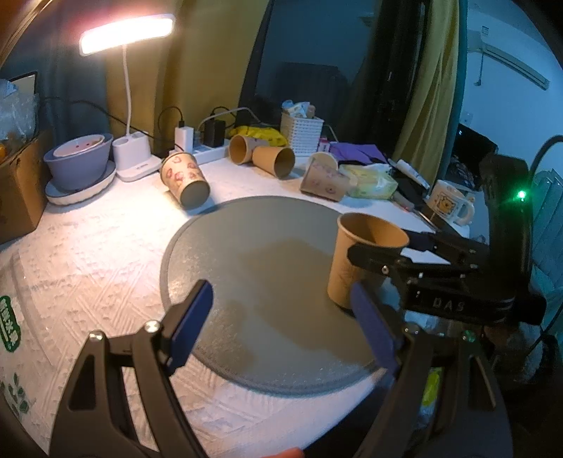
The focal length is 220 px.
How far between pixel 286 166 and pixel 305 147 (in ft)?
0.545

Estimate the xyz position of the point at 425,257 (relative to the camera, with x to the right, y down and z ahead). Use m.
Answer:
(0.260, 0.051, 0.325)

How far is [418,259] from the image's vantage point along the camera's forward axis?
318 mm

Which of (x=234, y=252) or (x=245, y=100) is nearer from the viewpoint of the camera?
(x=234, y=252)

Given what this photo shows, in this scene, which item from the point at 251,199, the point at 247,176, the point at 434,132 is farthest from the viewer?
the point at 434,132

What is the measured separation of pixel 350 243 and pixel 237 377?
14.7 cm

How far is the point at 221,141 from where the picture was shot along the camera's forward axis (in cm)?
49.5

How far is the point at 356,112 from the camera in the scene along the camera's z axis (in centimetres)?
109.2

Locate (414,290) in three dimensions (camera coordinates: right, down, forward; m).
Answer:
(0.076, 0.035, 0.103)

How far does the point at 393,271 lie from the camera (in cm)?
13.1

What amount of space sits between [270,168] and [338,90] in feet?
2.465

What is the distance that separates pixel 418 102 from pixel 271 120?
81.2cm

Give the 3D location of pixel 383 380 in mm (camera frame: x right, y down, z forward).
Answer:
(102, 150, 158)

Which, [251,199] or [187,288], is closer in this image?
[187,288]

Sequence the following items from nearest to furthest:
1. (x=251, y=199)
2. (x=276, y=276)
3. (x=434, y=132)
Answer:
(x=276, y=276), (x=251, y=199), (x=434, y=132)

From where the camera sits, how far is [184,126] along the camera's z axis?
42.2cm

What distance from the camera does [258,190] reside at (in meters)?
0.407

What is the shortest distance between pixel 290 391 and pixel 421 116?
1.265 m

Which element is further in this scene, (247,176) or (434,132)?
(434,132)

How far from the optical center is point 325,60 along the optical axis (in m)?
0.677

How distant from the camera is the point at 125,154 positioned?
347 mm

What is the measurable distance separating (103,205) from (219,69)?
0.394 m

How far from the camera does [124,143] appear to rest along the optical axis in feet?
1.139
